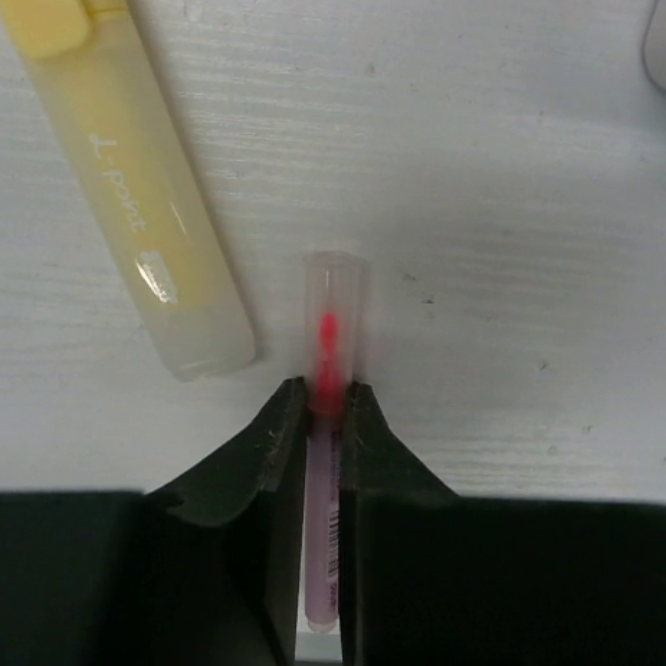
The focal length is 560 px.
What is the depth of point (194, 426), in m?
0.152
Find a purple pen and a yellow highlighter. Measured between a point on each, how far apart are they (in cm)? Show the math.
Purple pen: at (333, 271), depth ≈ 13.3 cm
Yellow highlighter: at (71, 26), depth ≈ 10.3 cm
Offset across the image ≈ 6.4 cm
Depth offset = 13.3 - 10.3 = 3.0 cm
Total distance = √(offset across the image² + depth offset²) = √(6.4² + 3.0²) = 7.1 cm
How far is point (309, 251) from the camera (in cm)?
13.2
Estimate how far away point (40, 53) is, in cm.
10.5
